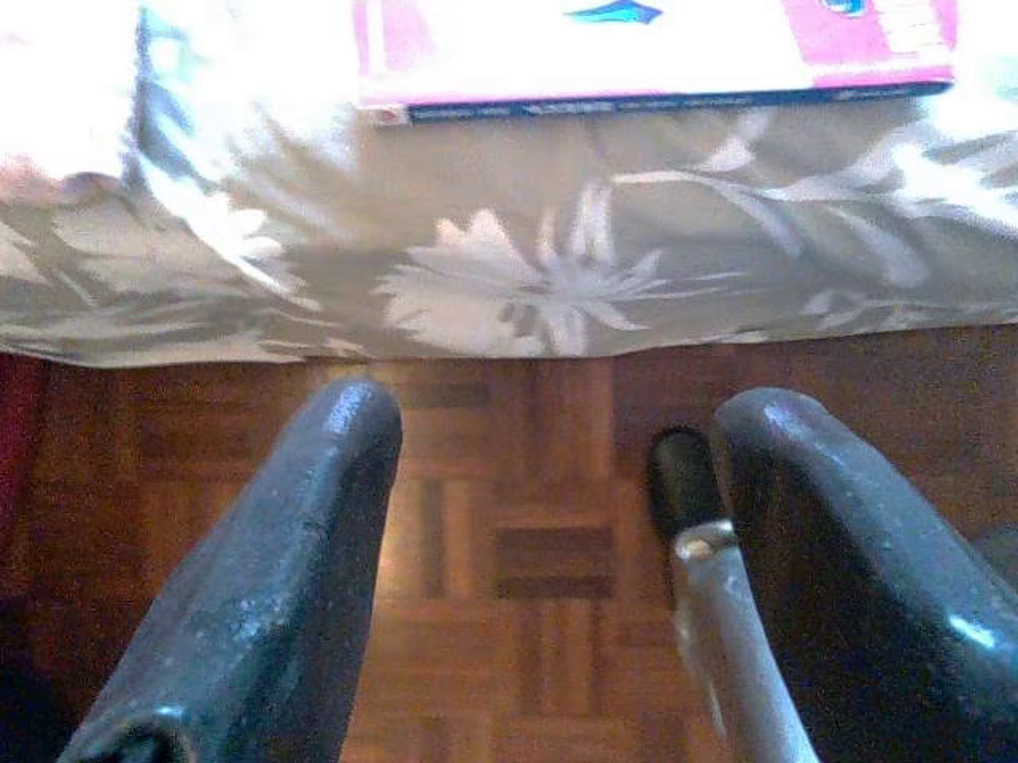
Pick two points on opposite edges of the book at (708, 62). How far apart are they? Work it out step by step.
Real size ≈ 21.6 cm
Opposite edges: (358, 62), (951, 62)
Size in the image = 951 − 358 = 593 px
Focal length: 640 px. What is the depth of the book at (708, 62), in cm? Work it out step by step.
Depth = focal length × real size ÷ size in the image = 640 × 21.6 ÷ 593 = 23.3 cm
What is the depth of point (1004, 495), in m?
0.665
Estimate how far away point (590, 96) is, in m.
0.231
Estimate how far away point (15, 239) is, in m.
0.277
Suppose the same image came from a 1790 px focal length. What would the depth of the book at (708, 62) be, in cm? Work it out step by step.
Depth = focal length × real size ÷ size in the image = 1790 × 21.6 ÷ 593 = 65.2 cm
